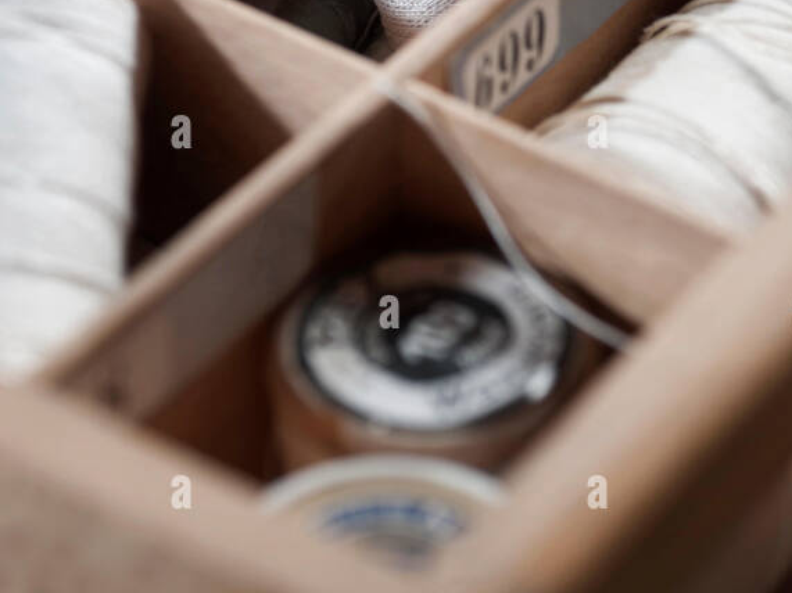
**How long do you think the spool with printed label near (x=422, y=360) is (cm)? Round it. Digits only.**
4

